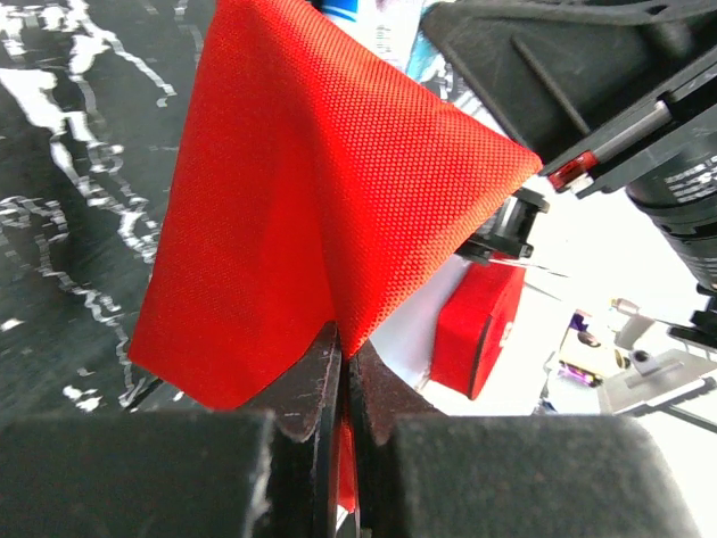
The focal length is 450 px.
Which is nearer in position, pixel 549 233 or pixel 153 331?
pixel 153 331

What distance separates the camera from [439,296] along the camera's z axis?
79.4cm

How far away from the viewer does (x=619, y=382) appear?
87.2 centimetres

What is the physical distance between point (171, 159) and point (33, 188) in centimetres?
7.3

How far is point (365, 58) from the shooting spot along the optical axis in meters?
0.131

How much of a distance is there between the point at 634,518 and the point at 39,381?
0.899ft

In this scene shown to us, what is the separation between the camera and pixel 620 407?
2.409 ft

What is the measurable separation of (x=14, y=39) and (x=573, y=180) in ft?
0.762

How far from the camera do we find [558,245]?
436mm

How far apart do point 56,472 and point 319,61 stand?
0.403ft

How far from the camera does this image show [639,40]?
0.164m

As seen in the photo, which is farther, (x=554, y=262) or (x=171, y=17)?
(x=554, y=262)

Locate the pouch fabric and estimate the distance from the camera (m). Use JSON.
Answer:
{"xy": [324, 191], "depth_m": 0.122}

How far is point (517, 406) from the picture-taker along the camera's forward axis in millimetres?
2459

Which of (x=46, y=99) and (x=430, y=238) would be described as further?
(x=46, y=99)

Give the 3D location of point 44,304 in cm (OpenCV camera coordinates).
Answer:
(-15.6, 1.8, 21.6)

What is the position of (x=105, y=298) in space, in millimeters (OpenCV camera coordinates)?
(-141, 16, 244)

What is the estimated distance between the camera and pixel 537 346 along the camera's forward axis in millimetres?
2713
